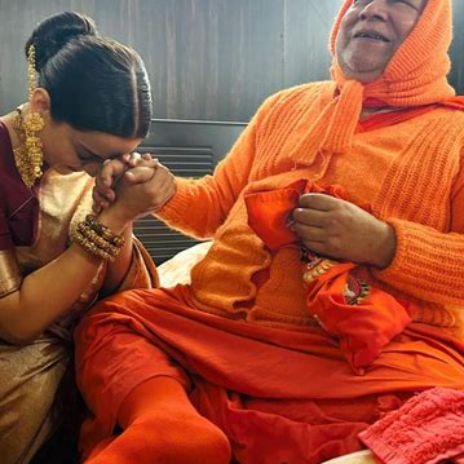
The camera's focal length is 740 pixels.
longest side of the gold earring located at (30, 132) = 0.215 m
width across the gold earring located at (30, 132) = 0.040 m
